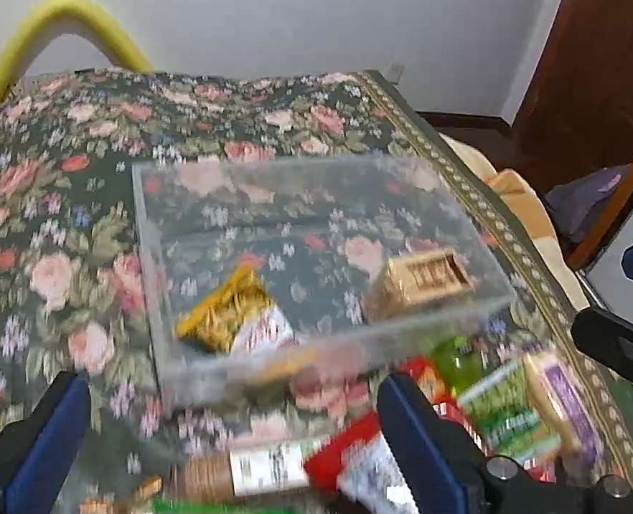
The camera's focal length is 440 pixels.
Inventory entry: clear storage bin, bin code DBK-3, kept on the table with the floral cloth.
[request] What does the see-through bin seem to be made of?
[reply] Clear plastic
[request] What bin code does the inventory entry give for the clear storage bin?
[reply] DBK-3
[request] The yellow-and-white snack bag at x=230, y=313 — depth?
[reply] 28.7cm.
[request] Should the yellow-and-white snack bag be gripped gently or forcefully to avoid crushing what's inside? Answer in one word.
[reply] Gently
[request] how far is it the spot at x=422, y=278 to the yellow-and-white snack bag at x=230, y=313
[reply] 13.9cm.
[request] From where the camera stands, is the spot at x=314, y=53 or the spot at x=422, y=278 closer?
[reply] The spot at x=422, y=278.
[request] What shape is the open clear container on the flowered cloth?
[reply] It is a shallow rectangular box.
